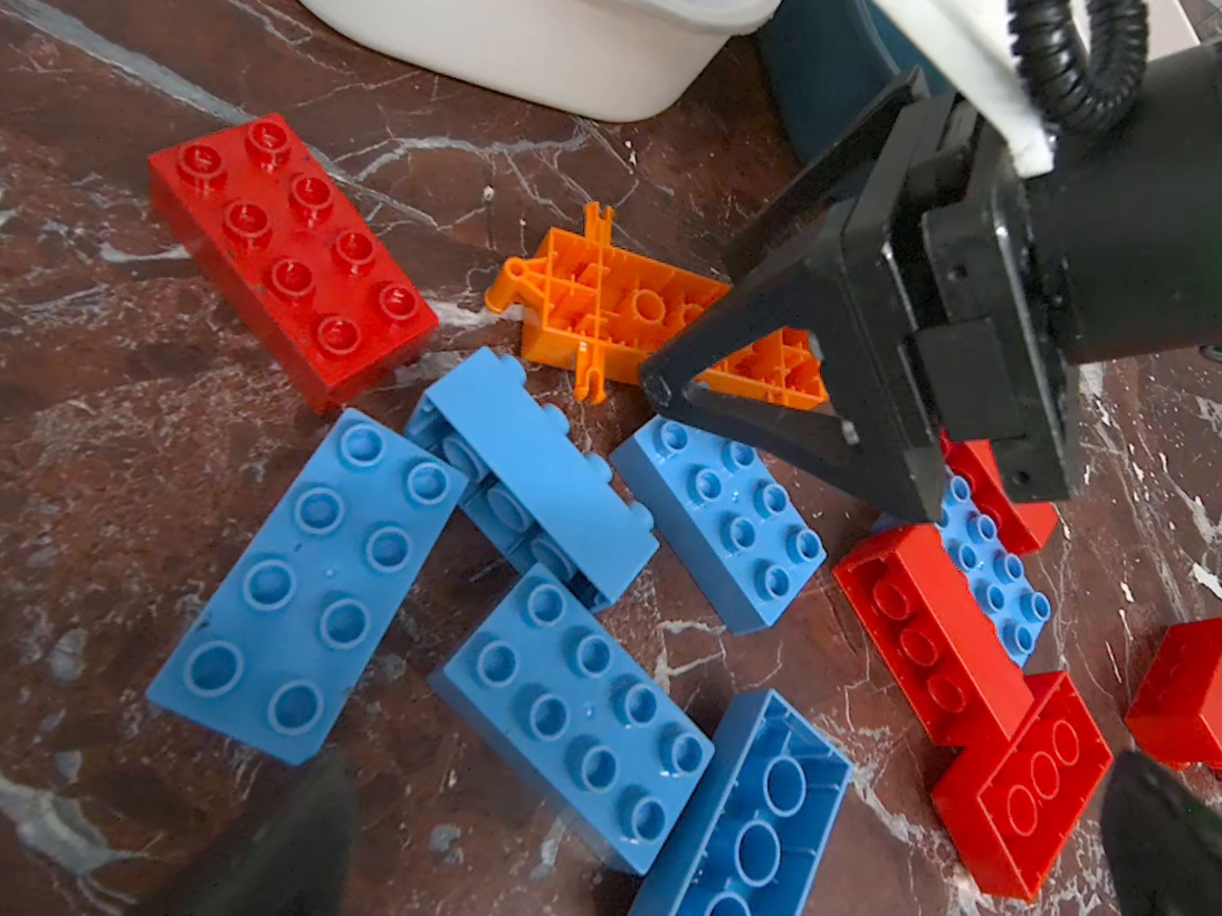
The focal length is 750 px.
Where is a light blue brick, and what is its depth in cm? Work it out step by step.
Location: (545, 685)
Opposite edges: (483, 623), (677, 816)
Apparent span = sqrt((677 - 483)^2 + (816 - 623)^2) = 274 px
True span: about 6.2 cm
Depth = focal length * true span / apparent span = 750 * 6.2 / 274 = 17.0 cm
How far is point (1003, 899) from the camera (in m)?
0.244
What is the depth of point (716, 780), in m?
0.187
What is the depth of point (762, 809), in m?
0.189
